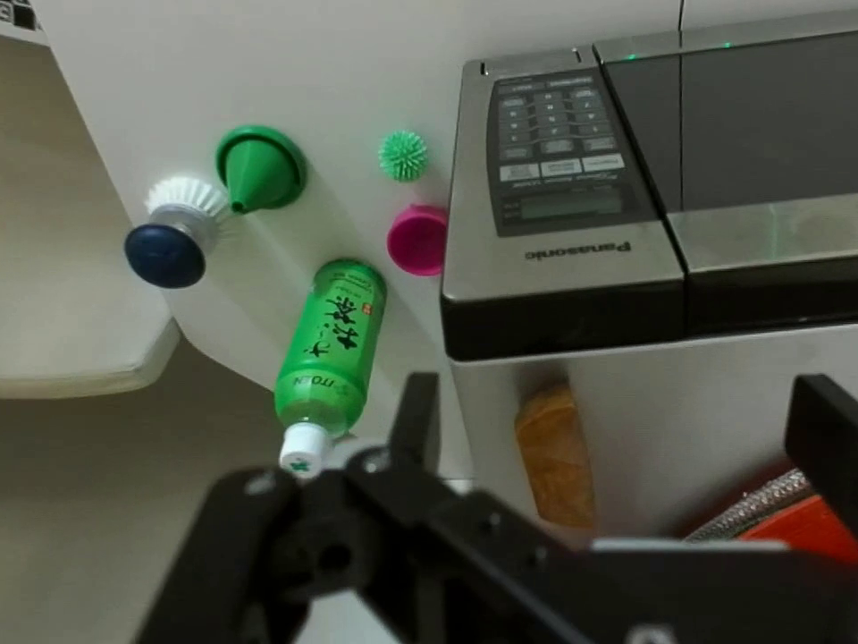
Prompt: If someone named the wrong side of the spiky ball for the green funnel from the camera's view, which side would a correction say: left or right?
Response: left

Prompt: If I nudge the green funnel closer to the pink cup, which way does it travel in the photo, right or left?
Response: right

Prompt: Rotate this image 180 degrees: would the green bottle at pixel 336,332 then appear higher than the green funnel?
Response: yes

